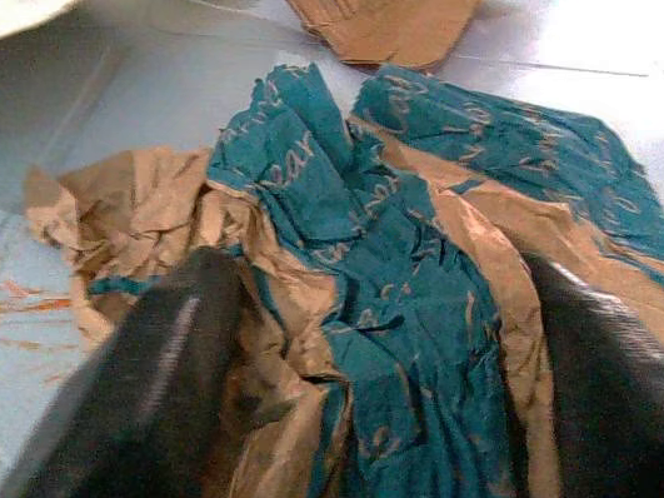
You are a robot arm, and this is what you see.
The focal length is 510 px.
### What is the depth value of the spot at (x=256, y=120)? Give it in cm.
11.0 cm

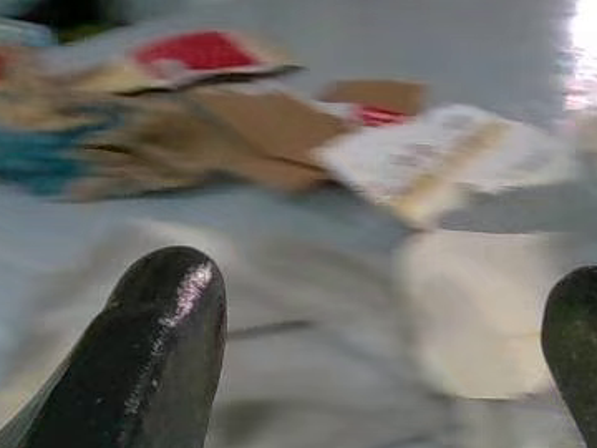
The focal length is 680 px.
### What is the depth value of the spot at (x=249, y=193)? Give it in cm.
31.7 cm

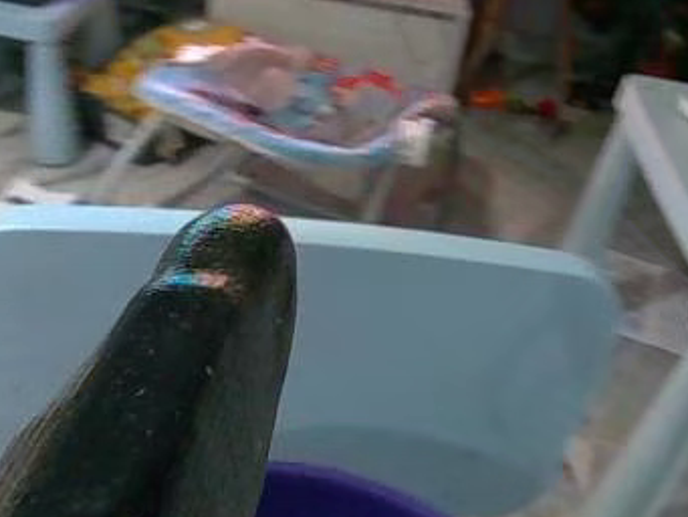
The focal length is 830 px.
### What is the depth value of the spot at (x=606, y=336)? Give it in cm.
49.3 cm

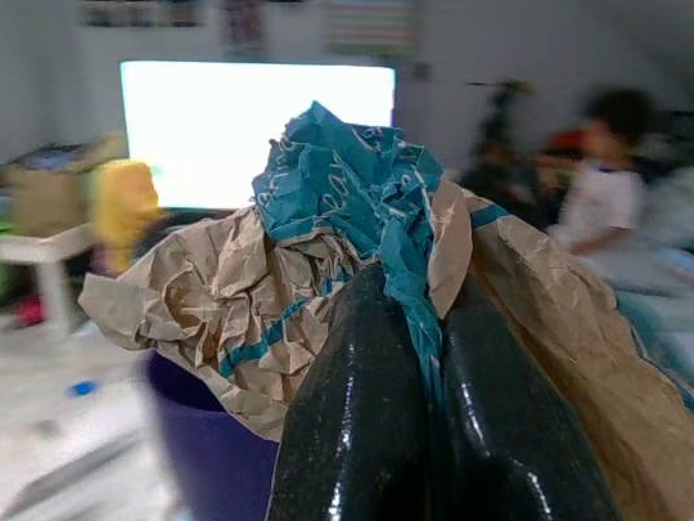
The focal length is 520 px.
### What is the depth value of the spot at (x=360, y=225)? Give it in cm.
11.6 cm

